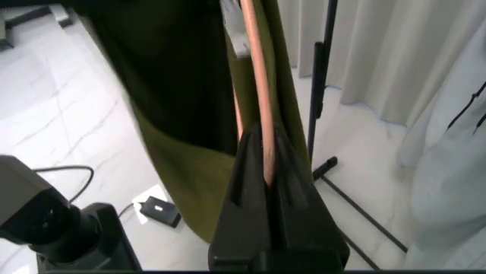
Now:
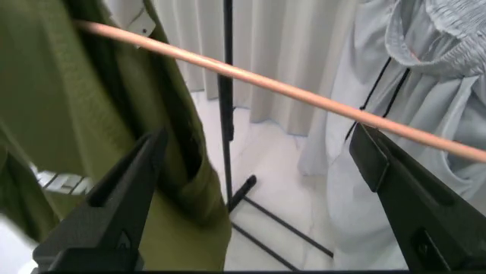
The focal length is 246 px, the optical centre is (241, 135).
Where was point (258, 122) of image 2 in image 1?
[349, 104]
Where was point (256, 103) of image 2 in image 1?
[349, 84]
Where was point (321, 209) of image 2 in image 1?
[405, 204]
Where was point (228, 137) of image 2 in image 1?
[315, 114]
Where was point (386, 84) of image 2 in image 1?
out of view
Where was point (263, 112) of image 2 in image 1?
[357, 94]
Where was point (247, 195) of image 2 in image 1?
[325, 175]
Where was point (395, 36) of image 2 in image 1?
out of view
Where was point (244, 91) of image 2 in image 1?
[338, 71]
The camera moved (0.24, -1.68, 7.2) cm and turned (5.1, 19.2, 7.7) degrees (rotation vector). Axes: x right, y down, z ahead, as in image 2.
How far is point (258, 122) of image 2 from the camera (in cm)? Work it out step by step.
In image 1: (349, 104)
Lens distortion: small
With the camera's turn undone = (349, 104) rotated by (-5.1, -19.2, -7.7) degrees = (257, 120)
Shift in y = 120 - 122 = -2 px, too small to triangulate
Depth ≈ 163.2 cm
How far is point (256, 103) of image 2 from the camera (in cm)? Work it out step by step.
In image 1: (349, 84)
Lens distortion: small
With the camera's turn undone = (349, 84) rotated by (-5.1, -19.2, -7.7) degrees = (254, 102)
Shift in x = 254 - 256 = -2 px, too small to triangulate
Depth ≈ 152.5 cm
